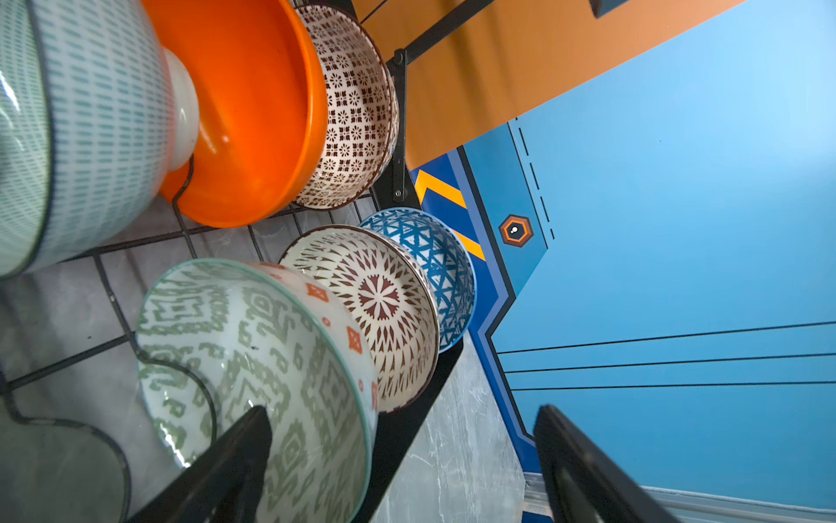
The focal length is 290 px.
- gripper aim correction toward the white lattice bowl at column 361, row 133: 3.0 centimeters to the left, 6.5 centimeters up
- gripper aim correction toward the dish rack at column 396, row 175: 0.8 centimeters to the left, 2.4 centimeters up
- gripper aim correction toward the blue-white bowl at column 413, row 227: 0.7 centimeters to the right, 0.1 centimeters up
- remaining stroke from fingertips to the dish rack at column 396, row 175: 21.9 centimeters
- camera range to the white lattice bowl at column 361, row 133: 20.7 centimeters
